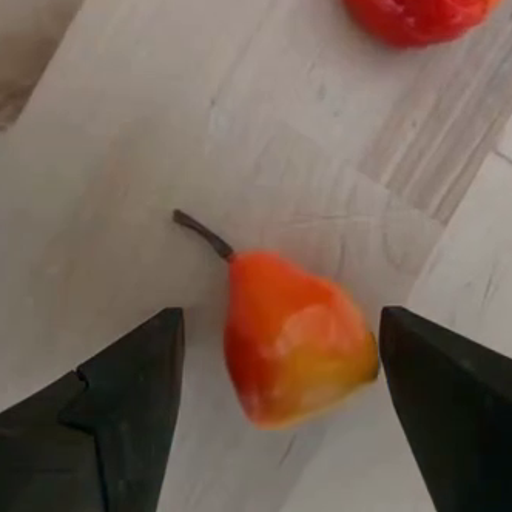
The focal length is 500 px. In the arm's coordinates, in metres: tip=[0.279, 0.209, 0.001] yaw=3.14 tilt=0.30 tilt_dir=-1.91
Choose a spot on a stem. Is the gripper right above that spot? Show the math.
Stem: at (179, 216)
Spot straight below the gripper: (279, 326)
Error right in the picture ~ -0.022 m
Error up in the picture ~ 0.024 m
Picture right, in the arm's axes = (cos(yaw), sin(yaw)) = (cos(3.14), sin(3.14)) = (-1.000, 0.002)
Picture up, in the arm's axes = (-sin(yaw), cos(yaw)) = (-0.002, -1.000)
Move = error right * picture right + error up * picture up = -0.022 * (-1.000, 0.002) + 0.024 * (-0.002, -1.000) = (0.022, -0.024) m
Goal = tip + move = (0.279, 0.209) + (0.022, -0.024) = (0.301, 0.185) m
Distance to move = sqrt(0.022**2 + (-0.024)**2) = 0.033 m
Lined up (within 0.02 m)? 0.033 >= 0.02, so no
